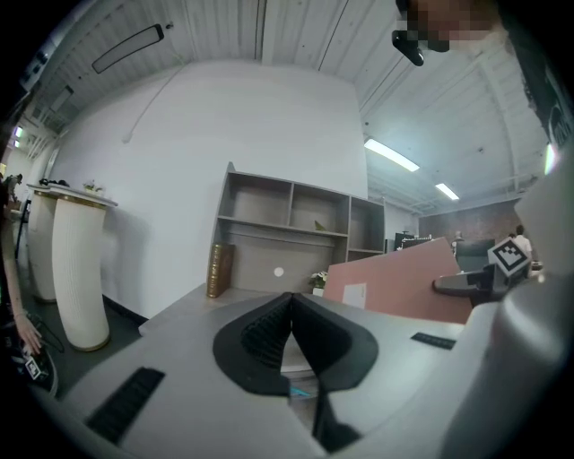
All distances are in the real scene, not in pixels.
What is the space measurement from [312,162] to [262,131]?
385 millimetres

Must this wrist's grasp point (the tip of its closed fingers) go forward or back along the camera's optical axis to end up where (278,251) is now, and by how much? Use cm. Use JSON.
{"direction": "forward", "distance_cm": 58.4}

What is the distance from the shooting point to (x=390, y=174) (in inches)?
100.26

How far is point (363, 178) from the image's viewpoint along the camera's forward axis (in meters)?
0.85

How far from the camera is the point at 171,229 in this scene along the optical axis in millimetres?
606

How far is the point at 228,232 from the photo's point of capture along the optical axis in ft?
2.13

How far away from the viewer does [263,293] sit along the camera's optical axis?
629 mm

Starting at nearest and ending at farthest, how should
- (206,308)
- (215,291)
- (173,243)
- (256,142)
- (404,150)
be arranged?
(206,308) → (215,291) → (173,243) → (256,142) → (404,150)

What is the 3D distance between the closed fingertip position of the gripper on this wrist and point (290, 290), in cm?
64.0

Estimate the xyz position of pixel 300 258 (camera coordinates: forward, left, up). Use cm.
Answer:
(71.3, -6.8, -16.0)

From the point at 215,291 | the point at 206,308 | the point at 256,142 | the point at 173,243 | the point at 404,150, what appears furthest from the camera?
the point at 404,150

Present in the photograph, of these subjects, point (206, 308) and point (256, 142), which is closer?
point (206, 308)

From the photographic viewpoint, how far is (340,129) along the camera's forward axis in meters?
0.87

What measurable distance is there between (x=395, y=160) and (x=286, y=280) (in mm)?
2347

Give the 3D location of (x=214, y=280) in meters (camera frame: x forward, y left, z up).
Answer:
(0.479, 0.290, -0.203)

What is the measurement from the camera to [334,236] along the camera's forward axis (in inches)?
26.13

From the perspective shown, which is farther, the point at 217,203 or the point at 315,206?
the point at 315,206

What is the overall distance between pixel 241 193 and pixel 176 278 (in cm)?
58.9

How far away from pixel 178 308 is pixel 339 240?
752 millimetres

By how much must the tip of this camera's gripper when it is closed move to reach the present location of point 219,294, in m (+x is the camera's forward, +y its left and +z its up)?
(0.389, 0.296, -0.222)

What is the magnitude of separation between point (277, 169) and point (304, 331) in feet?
2.56

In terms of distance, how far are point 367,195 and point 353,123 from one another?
676mm

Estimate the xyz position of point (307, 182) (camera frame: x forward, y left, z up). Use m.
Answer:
(0.767, -0.111, 0.273)

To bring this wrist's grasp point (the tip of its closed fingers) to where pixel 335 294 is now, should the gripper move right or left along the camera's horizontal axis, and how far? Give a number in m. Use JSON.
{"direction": "right", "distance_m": 0.123}

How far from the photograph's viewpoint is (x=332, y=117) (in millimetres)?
874

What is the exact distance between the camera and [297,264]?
0.71 meters

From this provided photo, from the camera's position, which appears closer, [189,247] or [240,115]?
[189,247]
